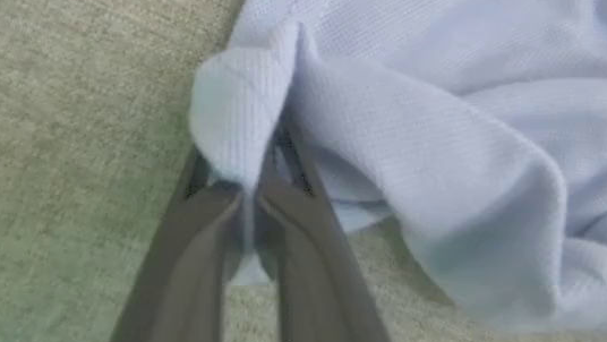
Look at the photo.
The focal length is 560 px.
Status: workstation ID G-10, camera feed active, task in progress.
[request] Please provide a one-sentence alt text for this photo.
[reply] A dark two-fingered gripper pinches a pale blue knit cloth lying on a beige woven surface.
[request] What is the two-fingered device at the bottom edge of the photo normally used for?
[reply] It is normally used for grasping and holding objects.
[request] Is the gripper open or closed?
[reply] Closed on the fabric
[request] i need the depth for the point at (367, 250)
Report lengths in centimetres. Roughly is fine. Digits only.
[reply] 14
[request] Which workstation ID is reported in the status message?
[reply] The reported workstation ID is G-10.
